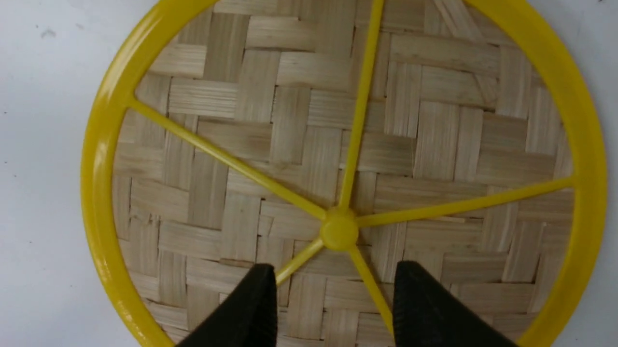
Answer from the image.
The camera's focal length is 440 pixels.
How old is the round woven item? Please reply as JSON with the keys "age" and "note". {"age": null, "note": "The photo can't show how old it is."}
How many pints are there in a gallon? Eight pints
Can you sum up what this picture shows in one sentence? A round woven mat-like object with a yellow rim and yellow spokes meeting at a central hub lies on a pale surface, with two dark gripper fingers at the bottom edge.
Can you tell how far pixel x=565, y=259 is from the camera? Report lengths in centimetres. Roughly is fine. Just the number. 19
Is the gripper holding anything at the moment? No, its fingers look open with nothing gripped between them.
